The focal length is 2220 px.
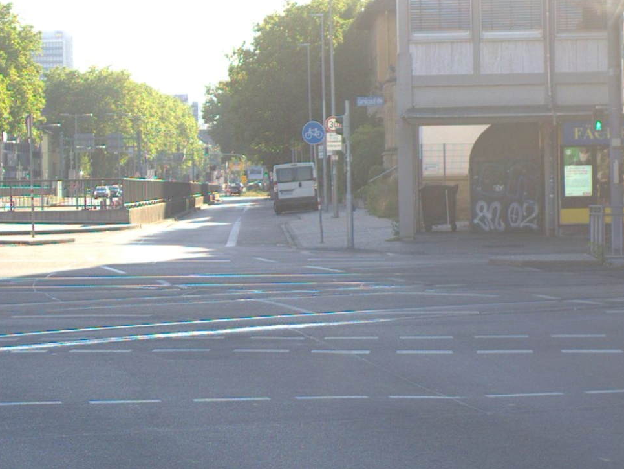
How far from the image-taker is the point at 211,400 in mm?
15109

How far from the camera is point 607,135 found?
5345 cm

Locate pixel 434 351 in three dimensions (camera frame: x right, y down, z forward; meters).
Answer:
(1.05, 0.99, 19.03)

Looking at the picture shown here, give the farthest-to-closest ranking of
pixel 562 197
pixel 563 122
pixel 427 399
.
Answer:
1. pixel 562 197
2. pixel 563 122
3. pixel 427 399

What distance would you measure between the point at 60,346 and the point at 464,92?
119 ft

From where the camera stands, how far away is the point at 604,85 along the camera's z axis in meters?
55.0

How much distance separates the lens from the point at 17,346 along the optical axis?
19.8 meters

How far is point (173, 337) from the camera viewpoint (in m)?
20.7

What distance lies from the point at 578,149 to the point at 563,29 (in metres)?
2.97

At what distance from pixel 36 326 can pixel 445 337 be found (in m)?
4.46

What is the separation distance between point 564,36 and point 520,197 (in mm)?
5272

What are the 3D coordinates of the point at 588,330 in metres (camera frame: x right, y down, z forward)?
(2.62, 0.90, 21.08)

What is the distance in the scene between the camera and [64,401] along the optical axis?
49.2 feet

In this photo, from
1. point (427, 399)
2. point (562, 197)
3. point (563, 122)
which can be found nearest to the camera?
point (427, 399)

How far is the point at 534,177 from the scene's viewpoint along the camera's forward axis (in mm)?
58406

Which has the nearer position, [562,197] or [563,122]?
[563,122]

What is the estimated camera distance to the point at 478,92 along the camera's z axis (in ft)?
181

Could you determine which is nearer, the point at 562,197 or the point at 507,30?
the point at 507,30

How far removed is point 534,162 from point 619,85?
4176 millimetres

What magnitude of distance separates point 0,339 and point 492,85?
3565 cm

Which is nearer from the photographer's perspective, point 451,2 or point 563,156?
point 451,2

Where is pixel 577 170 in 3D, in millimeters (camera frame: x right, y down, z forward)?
(6572, -1580, 55023)

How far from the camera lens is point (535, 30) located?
5842 cm
